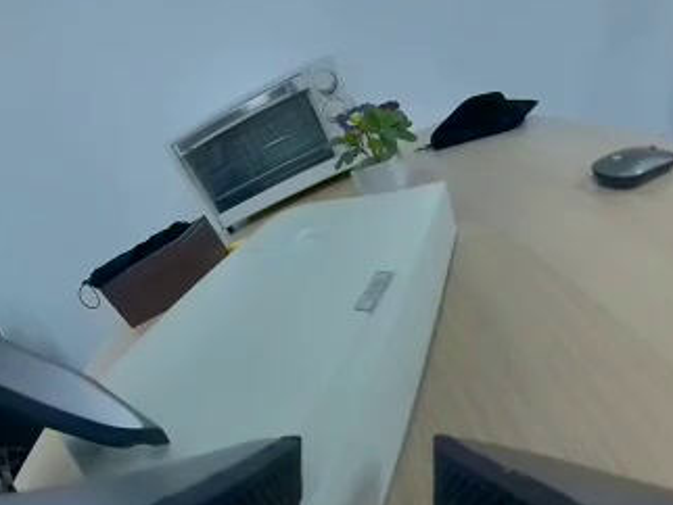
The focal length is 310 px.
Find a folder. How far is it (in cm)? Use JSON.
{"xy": [304, 311], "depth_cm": 17.2}
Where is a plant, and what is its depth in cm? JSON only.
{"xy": [370, 134], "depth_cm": 39.6}
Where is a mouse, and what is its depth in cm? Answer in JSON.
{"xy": [634, 165], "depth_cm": 24.7}
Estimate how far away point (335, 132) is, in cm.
64.9
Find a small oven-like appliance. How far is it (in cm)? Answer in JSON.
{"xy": [253, 147], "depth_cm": 65.3}
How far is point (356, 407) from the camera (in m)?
0.12
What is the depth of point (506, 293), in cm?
21.7
